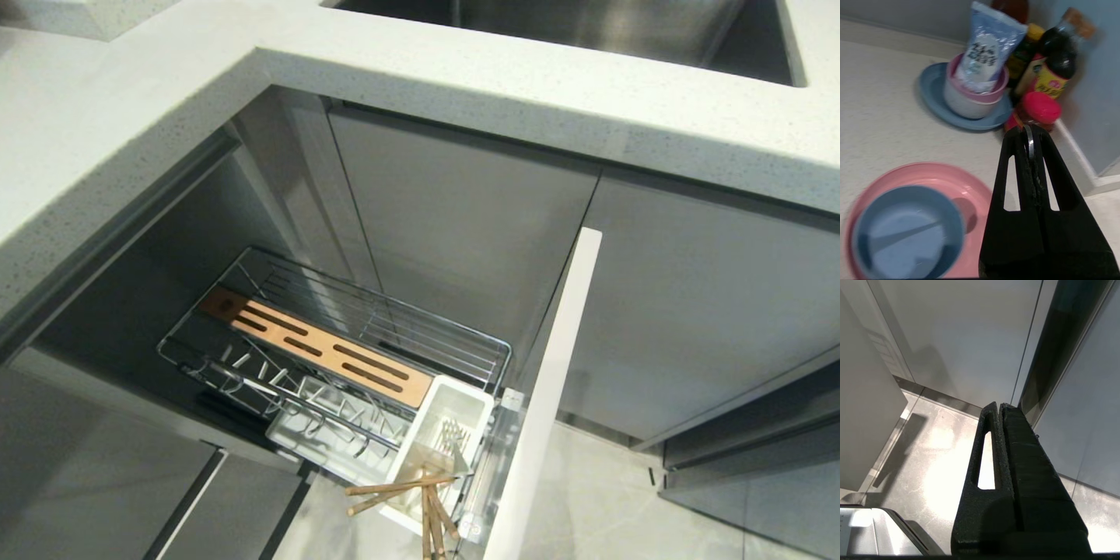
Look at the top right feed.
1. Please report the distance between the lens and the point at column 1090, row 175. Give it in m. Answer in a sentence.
The distance from the camera to the point at column 1090, row 175 is 0.492 m.
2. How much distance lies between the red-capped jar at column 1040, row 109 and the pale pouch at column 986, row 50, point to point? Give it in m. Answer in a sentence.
The straight-line distance between the red-capped jar at column 1040, row 109 and the pale pouch at column 986, row 50 is 0.146 m.
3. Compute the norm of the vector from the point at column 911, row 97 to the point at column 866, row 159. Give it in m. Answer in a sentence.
The distance separating the point at column 911, row 97 and the point at column 866, row 159 is roughly 0.173 m.
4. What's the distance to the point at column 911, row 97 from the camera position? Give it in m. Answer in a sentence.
The depth of the point at column 911, row 97 is 0.520 m.
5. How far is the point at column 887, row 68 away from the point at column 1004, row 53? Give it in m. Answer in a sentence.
The straight-line distance between the point at column 887, row 68 and the point at column 1004, row 53 is 0.247 m.
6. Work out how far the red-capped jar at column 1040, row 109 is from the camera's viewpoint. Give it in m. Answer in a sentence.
The photo places the red-capped jar at column 1040, row 109 at a depth of 0.447 m.
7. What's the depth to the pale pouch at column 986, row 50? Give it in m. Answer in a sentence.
The pale pouch at column 986, row 50 appears at a camera distance of 0.468 m.
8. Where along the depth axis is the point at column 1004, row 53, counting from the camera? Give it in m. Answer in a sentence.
The point at column 1004, row 53 has a depth from the camera of 0.473 m.
